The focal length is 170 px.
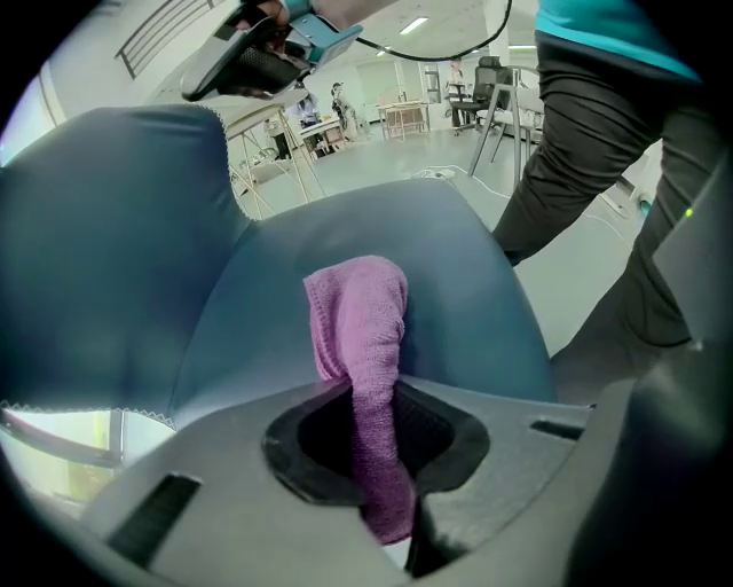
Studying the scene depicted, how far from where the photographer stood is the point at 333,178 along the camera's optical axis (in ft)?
4.783

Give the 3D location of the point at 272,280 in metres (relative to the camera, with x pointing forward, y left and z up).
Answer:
(0.192, 0.116, 0.012)

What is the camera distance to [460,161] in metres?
1.158

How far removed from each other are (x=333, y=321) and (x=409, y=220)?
0.517ft

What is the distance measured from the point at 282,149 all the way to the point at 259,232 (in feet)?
17.548

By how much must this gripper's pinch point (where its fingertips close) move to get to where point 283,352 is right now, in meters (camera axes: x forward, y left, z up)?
(0.033, 0.085, -0.003)

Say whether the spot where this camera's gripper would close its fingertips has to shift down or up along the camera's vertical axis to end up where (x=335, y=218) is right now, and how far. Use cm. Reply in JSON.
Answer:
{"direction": "up", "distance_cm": 15.6}

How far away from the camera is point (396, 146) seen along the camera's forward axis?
169.0 cm

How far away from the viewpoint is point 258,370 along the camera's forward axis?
0.450 ft

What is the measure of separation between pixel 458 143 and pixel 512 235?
1.903m

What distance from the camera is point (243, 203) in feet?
6.320

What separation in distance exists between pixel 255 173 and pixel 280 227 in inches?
181.28

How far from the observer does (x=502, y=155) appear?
114.2cm

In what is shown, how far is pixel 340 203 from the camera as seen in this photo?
25.3 cm

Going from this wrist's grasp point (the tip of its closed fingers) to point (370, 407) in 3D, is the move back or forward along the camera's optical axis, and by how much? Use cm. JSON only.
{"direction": "back", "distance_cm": 3.2}

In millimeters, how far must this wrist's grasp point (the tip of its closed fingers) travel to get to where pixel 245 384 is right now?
131

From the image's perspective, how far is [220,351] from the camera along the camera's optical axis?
0.154 m

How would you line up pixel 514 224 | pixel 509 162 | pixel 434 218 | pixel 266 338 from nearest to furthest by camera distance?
1. pixel 266 338
2. pixel 434 218
3. pixel 514 224
4. pixel 509 162

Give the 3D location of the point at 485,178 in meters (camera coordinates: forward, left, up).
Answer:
(0.949, -0.813, 0.785)

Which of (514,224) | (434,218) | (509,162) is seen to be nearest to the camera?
(434,218)

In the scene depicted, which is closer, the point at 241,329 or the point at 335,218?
the point at 241,329

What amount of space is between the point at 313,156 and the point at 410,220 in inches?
114.63

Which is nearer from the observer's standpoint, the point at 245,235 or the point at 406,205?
the point at 406,205

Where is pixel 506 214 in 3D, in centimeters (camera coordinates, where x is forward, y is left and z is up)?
(37.3, -37.4, 20.4)

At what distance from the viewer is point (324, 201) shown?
0.270 meters

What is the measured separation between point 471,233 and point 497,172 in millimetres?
1435

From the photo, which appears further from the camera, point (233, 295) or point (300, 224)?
point (300, 224)
